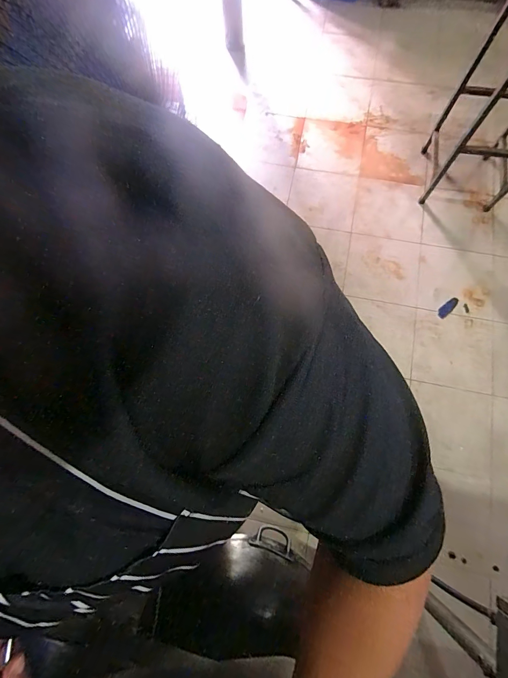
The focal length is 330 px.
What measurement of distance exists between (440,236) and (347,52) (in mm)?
1248

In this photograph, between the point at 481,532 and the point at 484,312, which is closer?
the point at 481,532

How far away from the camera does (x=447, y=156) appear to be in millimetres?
1531

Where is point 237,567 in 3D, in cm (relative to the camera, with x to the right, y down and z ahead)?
(-4.4, 59.3, 84.7)

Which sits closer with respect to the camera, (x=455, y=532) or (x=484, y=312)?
(x=455, y=532)

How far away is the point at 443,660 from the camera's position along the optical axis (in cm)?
101.1

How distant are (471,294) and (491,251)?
0.765 ft

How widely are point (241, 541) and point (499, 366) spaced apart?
1126mm

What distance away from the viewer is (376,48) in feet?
5.92

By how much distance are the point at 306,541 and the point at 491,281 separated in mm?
1243

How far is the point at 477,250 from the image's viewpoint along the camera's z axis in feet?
4.56

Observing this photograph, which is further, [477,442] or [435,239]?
[435,239]

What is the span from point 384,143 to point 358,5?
959mm

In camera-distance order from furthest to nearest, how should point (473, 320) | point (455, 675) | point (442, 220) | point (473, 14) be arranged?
point (473, 14)
point (442, 220)
point (473, 320)
point (455, 675)

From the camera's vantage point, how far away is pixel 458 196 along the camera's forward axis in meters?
1.47

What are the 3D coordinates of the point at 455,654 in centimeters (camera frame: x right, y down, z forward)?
(63.3, 99.0, 102.3)

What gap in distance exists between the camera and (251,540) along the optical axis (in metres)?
0.91

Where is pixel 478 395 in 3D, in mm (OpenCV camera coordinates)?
(820, 205, 1192)

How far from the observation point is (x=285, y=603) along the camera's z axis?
2.538ft

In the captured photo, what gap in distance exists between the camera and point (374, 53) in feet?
5.87

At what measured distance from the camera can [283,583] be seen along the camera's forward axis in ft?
2.67

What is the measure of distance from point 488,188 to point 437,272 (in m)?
0.52

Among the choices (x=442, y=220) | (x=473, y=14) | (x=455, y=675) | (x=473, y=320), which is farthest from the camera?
(x=473, y=14)
